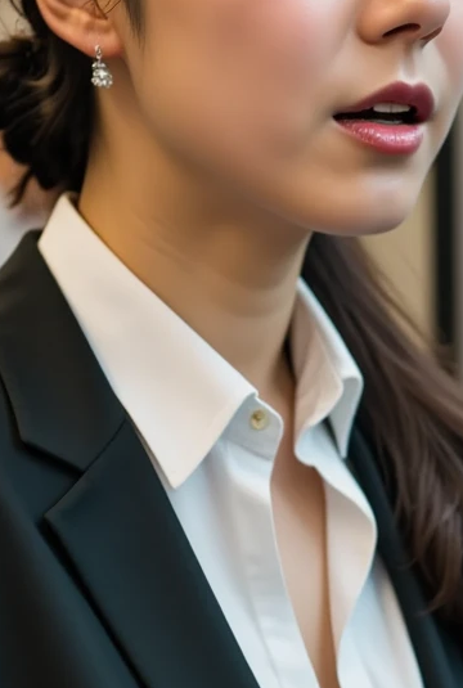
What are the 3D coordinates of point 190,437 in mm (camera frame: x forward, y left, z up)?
(980, 31, -72)

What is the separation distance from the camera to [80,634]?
0.86 metres

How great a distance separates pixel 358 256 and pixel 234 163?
15.5 inches

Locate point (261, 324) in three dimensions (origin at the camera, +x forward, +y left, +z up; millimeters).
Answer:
(1065, -26, 16)

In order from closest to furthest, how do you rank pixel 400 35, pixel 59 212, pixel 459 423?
pixel 400 35, pixel 59 212, pixel 459 423

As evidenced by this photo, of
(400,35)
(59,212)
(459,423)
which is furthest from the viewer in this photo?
(459,423)

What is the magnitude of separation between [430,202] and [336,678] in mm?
1580

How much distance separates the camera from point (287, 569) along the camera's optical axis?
1.06 m

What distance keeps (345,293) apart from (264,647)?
0.42 m

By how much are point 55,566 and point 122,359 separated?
7.5 inches

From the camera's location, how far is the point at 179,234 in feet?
3.29

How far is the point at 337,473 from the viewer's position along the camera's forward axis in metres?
1.11

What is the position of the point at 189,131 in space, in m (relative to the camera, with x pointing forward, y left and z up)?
(0.91, 0.03, 0.15)

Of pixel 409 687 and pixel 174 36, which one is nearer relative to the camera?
pixel 174 36

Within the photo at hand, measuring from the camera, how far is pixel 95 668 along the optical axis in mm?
854

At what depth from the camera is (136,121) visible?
39.3 inches

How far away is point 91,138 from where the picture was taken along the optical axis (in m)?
1.09

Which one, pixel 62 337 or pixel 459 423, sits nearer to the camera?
pixel 62 337

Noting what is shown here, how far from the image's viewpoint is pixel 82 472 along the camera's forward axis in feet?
3.03

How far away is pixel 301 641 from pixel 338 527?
153 millimetres

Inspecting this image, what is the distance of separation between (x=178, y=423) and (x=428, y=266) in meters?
1.59

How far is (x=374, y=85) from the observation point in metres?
0.89
